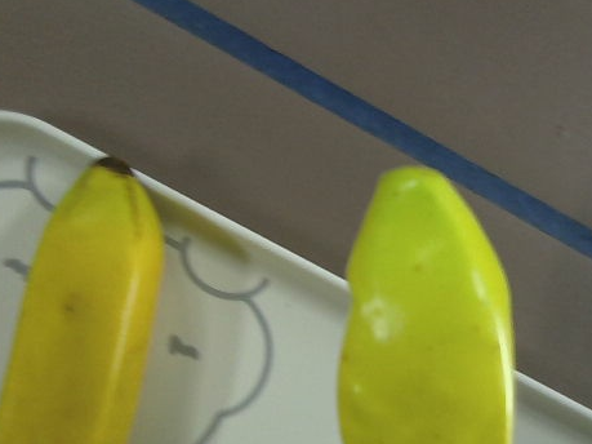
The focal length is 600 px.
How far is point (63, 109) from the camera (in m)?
0.200
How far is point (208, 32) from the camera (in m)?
0.210
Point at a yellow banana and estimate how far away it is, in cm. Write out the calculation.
Location: (65, 349)
Endpoints: (15, 339), (142, 376)
Apparent span = sqrt((142 - 15)^2 + (376 - 339)^2) = 132 px
Actual span: about 3.4 cm
Distance = focal length * actual span / apparent span = 600 * 3.4 / 132 = 15.5 cm
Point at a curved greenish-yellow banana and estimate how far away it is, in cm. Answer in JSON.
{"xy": [427, 349], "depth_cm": 10.5}
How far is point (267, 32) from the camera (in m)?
0.213
